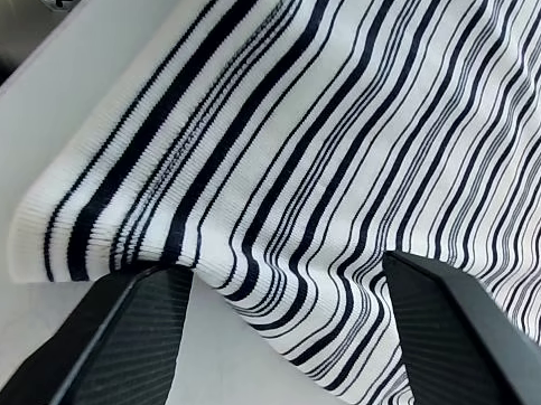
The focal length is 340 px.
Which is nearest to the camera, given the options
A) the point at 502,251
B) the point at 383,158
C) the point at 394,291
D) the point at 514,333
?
the point at 514,333

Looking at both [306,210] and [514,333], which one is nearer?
[514,333]

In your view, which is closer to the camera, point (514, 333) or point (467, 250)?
point (514, 333)

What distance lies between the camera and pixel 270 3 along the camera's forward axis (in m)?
0.094

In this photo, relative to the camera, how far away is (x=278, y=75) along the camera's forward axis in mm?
100

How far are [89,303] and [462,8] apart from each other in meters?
0.158

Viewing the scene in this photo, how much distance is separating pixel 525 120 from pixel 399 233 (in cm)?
10.2

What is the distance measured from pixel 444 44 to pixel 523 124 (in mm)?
76

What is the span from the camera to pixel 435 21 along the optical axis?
0.426ft

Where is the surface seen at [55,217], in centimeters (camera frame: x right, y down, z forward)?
(-4.7, 0.4, 7.8)

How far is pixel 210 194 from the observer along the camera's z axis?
9.5 centimetres

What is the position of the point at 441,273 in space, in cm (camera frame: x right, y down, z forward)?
(3.6, 1.5, 6.8)

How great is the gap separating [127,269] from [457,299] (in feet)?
0.227

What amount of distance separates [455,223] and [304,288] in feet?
0.297

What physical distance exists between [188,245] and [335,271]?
0.193ft

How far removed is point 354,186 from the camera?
0.122 m

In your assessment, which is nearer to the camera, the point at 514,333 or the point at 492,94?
the point at 514,333

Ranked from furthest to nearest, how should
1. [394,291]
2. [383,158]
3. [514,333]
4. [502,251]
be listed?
[502,251] > [383,158] > [394,291] > [514,333]

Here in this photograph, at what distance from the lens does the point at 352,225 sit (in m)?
0.122

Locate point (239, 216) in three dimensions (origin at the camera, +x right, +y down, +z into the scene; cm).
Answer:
(-0.9, 0.4, 10.0)

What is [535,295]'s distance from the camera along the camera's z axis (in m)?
0.206

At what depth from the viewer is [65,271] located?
81 millimetres

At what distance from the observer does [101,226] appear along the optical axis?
7.9 cm
